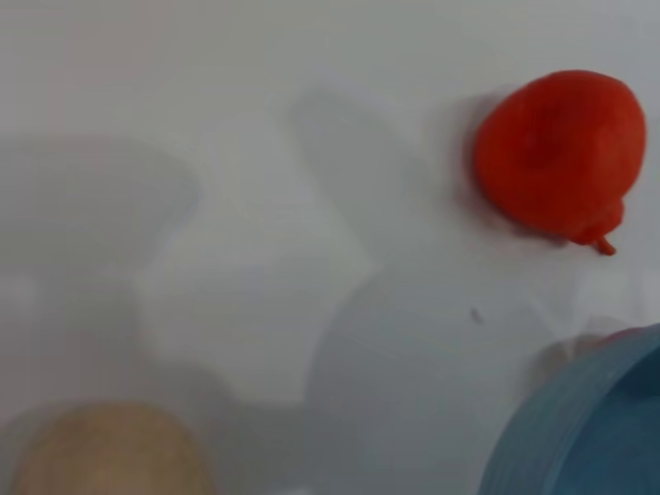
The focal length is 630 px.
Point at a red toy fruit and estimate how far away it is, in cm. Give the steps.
Position in the image: (559, 154)
Endpoints: (478, 127), (637, 174)
Apparent size = √((637 − 478)² + (174 − 127)²) = 166 px
Actual size ≈ 7.7 cm
Depth = focal length × actual size ÷ apparent size = 630 × 7.7 ÷ 166 = 29.2 cm
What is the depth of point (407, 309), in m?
0.28
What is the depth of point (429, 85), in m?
0.33
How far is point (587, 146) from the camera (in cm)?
28.5
